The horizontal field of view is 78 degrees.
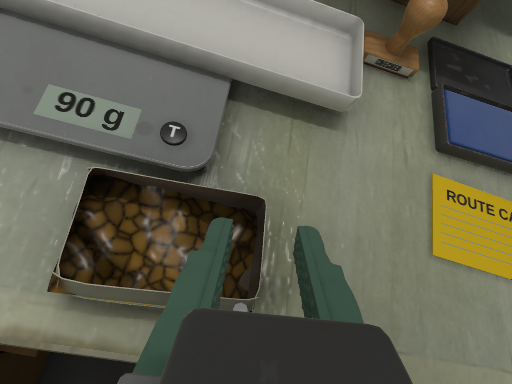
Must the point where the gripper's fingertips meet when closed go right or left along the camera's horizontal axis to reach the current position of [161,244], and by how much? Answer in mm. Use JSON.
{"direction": "left", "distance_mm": 62}

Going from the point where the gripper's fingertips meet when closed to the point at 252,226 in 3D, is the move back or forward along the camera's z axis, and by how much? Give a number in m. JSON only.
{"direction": "forward", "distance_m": 0.048}

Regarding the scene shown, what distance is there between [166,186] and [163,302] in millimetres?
68

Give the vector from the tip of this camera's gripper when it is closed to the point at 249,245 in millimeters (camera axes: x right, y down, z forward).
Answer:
(-8, 13, 46)

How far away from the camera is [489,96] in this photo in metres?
0.345

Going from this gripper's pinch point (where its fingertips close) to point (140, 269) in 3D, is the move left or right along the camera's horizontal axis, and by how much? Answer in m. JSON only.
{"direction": "left", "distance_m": 0.070}

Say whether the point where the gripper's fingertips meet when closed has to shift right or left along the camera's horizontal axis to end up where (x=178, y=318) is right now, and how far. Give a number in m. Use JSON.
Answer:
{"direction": "left", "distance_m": 0.026}

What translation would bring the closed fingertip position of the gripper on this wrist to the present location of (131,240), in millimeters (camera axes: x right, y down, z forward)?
(-76, 5, 17)

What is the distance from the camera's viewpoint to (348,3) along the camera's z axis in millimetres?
344

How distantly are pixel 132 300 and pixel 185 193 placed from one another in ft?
0.236

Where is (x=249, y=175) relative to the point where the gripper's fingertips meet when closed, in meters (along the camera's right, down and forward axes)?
(-0.009, -0.036, 0.075)

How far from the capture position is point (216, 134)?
0.227 m

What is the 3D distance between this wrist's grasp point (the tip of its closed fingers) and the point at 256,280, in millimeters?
44

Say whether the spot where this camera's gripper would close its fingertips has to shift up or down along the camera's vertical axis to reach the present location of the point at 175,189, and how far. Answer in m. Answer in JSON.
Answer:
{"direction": "up", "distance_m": 0.025}

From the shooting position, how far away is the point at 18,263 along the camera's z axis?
0.185 m

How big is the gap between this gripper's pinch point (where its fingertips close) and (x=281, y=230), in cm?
6.8

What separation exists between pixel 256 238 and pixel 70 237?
0.111 meters

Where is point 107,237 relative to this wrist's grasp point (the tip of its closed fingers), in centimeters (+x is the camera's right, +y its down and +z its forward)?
(-8.6, 0.2, 0.7)

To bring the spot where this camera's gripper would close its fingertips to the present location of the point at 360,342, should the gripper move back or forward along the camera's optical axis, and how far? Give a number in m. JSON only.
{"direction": "back", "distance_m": 0.123}

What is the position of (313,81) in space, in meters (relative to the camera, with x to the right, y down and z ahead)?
(0.048, -0.092, 0.265)
